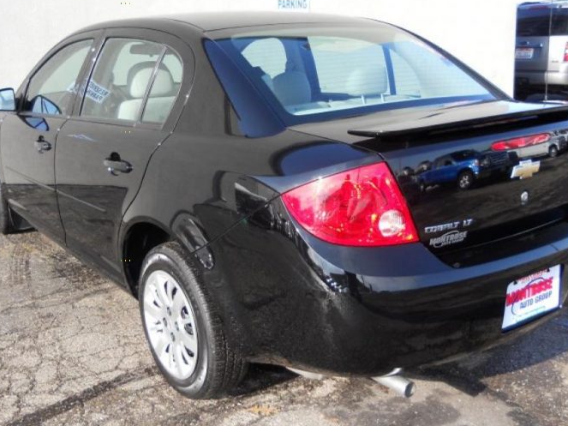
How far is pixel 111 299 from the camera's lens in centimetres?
422

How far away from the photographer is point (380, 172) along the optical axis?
2.34 meters

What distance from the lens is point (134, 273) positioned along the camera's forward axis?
11.3ft

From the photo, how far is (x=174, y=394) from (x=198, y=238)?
824 millimetres

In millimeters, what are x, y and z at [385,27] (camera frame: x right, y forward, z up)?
(557, 3804, 1016)

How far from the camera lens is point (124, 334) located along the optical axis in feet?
12.3

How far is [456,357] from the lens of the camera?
2541 mm

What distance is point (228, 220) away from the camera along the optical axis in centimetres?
261

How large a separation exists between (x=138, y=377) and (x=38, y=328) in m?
0.88

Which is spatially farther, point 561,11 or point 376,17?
point 561,11

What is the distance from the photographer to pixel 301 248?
236 cm

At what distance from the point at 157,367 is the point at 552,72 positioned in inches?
400

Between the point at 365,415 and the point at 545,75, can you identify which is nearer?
the point at 365,415

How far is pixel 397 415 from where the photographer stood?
114 inches

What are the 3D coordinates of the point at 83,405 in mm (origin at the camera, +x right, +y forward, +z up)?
(-880, 3061, -842)

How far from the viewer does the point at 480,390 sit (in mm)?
3066

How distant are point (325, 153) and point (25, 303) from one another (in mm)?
2595

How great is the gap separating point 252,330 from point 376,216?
671 millimetres

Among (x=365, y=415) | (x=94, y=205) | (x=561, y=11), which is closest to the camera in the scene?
(x=365, y=415)

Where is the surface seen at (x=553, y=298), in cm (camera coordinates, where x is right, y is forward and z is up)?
(109, 281, -35)

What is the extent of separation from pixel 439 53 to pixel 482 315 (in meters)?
1.73

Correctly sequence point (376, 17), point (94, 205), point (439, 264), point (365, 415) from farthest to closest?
point (376, 17) > point (94, 205) > point (365, 415) > point (439, 264)
